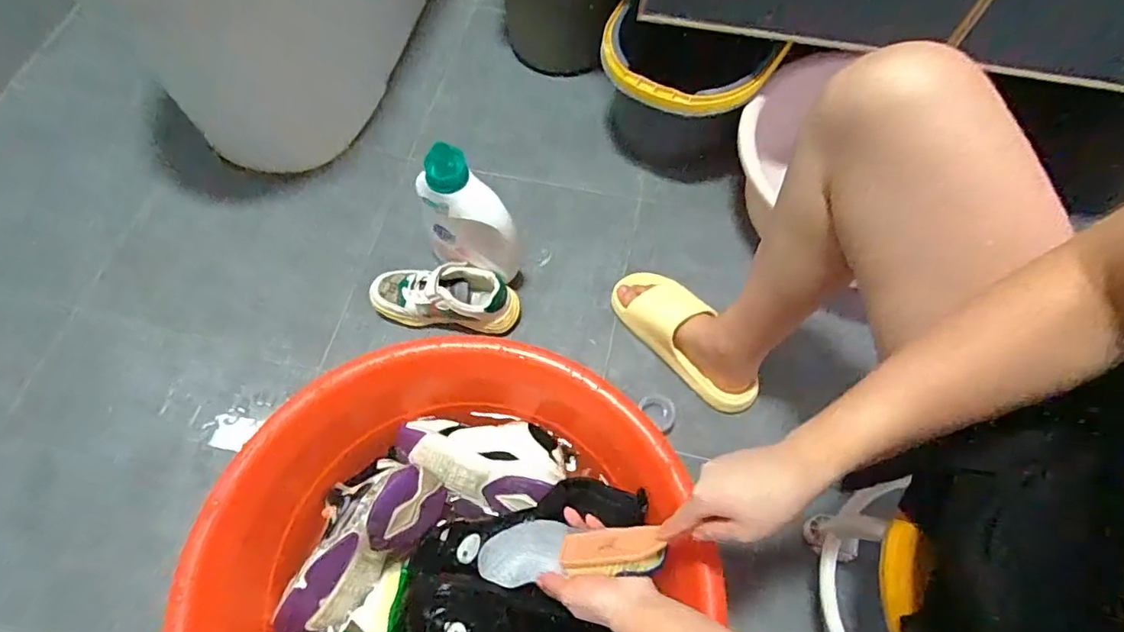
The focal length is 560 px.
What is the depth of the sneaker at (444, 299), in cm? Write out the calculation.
Edges: (369, 289), (521, 304)
Real size across the view ≈ 22.4 cm
Apparent size = √((521 − 369)² + (304 − 289)²) = 153 px
Distance from the camera = focal length × real size ÷ apparent size = 560 × 22.4 ÷ 153 = 82.0 cm
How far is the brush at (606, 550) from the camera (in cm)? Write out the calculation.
Edges: (559, 554), (666, 548)
Real size across the view ≈ 10.2 cm
Apparent size = √((666 − 559)² + (554 − 548)²) = 107 px
Distance from the camera = focal length × real size ÷ apparent size = 560 × 10.2 ÷ 107 = 53.4 cm
